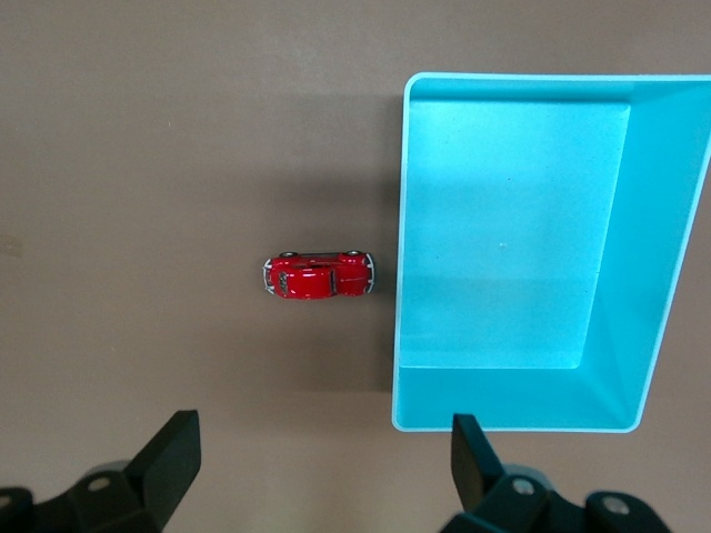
What depth would a depth sensor at the camera report for the beetle seen at (319, 277)? Roughly is fine. Say it as you would aloud. forty-three centimetres
Which lies at a shorter distance from the camera: the surface at (124, 231) or the box seen at (656, 279)? the box seen at (656, 279)
The surface at (262, 338): more than 100 centimetres from the lens or not? (Y/N) N
